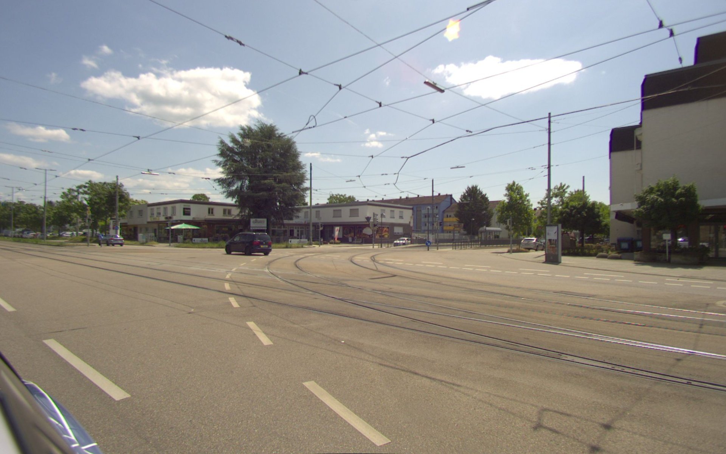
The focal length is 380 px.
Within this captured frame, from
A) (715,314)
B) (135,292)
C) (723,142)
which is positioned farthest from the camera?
(723,142)

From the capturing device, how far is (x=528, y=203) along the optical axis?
4051 centimetres

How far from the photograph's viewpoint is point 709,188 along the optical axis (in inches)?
942

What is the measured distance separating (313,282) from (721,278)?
52.1 ft

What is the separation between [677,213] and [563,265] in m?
6.30

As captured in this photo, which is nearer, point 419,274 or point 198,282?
point 198,282

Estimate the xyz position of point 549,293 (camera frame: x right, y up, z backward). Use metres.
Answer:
(5.07, -1.74, -9.97)

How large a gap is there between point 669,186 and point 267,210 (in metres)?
47.5

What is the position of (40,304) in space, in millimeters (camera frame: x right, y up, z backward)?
(-6419, -1556, -7645)

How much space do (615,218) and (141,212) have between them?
76.6 meters

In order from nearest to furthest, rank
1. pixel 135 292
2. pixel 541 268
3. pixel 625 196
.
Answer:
1. pixel 135 292
2. pixel 541 268
3. pixel 625 196

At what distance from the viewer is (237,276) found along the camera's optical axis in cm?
1354

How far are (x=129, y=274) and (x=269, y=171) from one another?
4363 centimetres

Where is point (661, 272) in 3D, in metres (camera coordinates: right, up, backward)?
(13.60, -2.05, -16.87)

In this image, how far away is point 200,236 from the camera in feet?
210

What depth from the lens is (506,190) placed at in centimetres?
4134

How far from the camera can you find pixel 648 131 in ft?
85.3

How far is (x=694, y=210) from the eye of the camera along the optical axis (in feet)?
66.1

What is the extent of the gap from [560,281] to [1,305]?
597 inches

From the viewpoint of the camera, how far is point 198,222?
206ft

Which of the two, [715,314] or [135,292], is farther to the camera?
[135,292]

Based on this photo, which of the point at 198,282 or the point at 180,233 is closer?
the point at 198,282

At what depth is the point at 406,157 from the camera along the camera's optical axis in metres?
19.5
